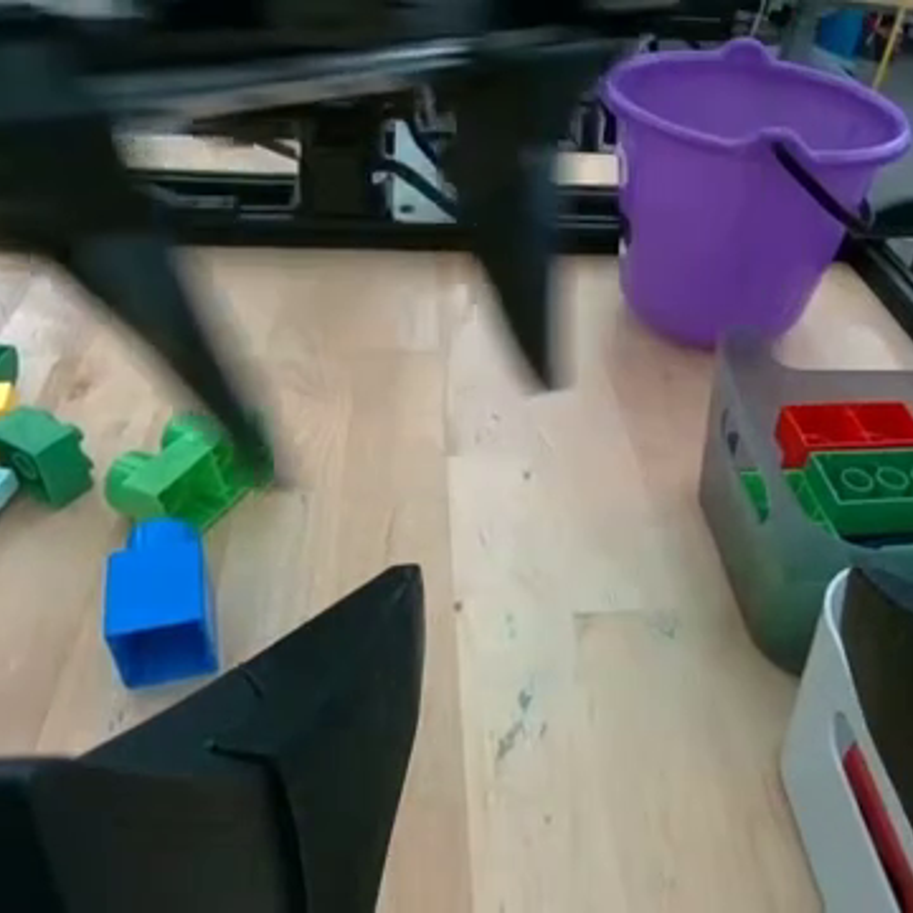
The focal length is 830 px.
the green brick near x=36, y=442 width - 4.2 cm.
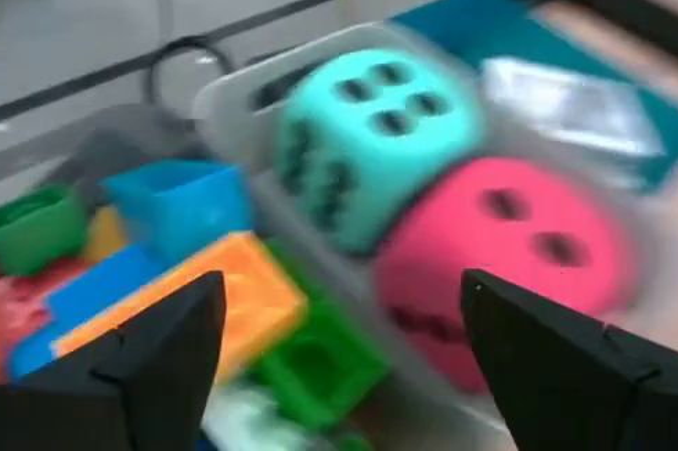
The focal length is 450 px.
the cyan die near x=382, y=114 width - 10.6 cm.
